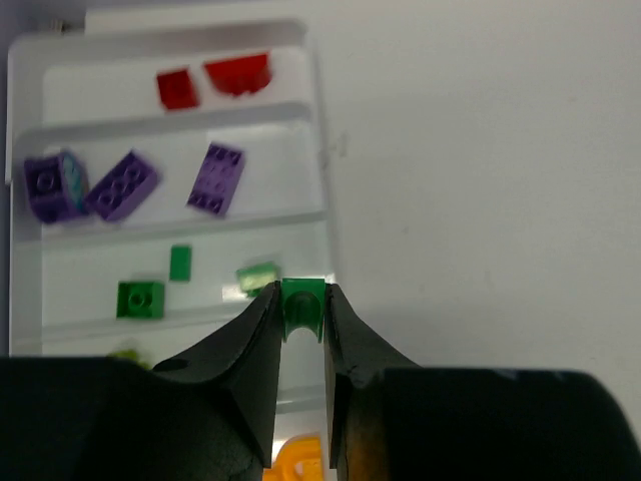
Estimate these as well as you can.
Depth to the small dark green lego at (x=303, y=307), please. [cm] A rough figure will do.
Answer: Approximately 14 cm.
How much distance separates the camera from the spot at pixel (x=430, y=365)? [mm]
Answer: 349 mm, roughly.
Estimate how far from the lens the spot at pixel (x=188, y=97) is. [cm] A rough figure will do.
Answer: Looks like 37 cm.
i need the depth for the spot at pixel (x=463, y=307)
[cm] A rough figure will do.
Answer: The spot at pixel (x=463, y=307) sits about 36 cm away.
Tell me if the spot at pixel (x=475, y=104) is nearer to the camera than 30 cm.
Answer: nope
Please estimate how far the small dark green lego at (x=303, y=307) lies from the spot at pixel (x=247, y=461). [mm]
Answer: Estimated: 64 mm.
